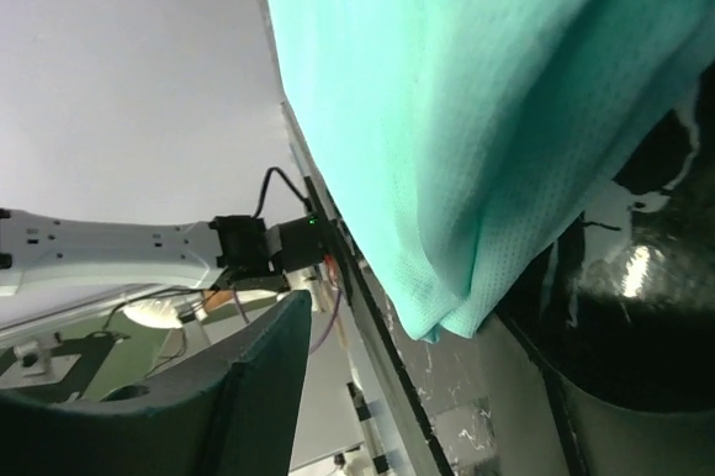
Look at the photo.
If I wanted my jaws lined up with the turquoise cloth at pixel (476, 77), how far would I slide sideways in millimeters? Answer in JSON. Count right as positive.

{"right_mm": 12}

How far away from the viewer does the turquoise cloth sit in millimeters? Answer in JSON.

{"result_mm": 66}

